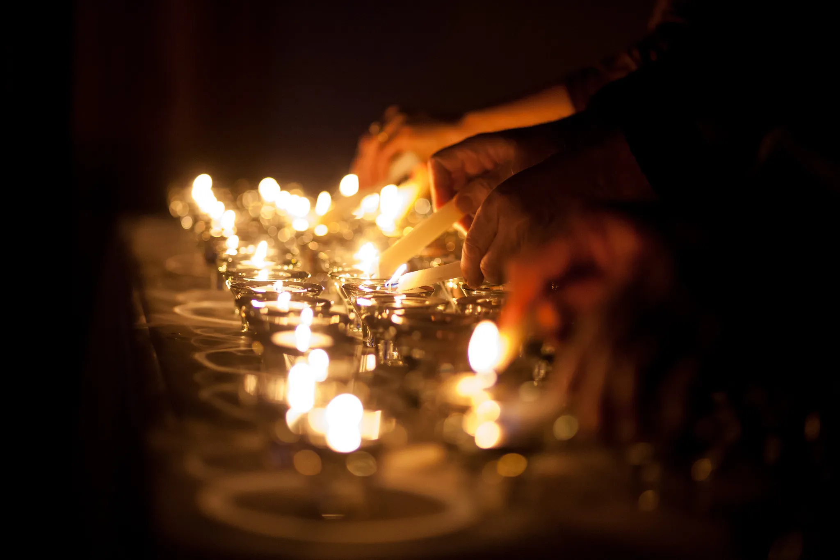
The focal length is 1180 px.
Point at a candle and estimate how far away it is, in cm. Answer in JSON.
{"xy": [418, 238], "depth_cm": 83.6}
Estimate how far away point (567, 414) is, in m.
0.581
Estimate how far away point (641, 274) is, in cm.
61.5
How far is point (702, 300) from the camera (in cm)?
61.1
